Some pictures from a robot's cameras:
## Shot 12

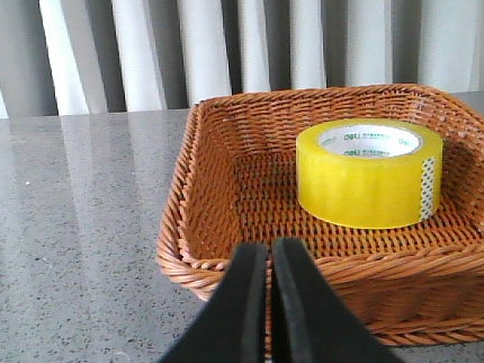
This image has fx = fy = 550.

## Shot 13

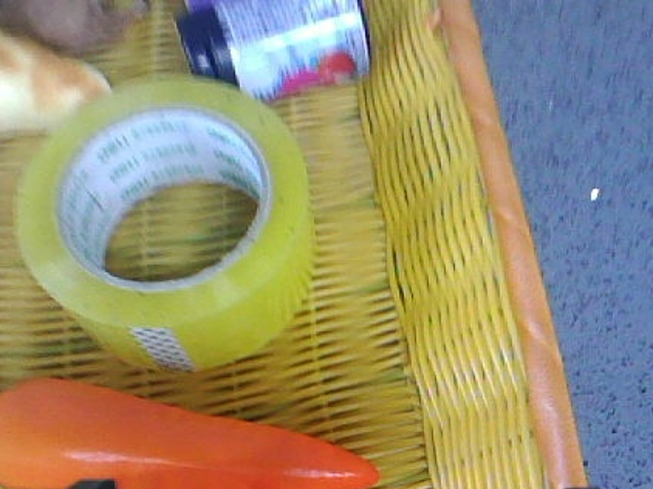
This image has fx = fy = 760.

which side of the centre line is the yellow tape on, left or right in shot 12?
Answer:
right
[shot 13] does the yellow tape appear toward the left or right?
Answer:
left
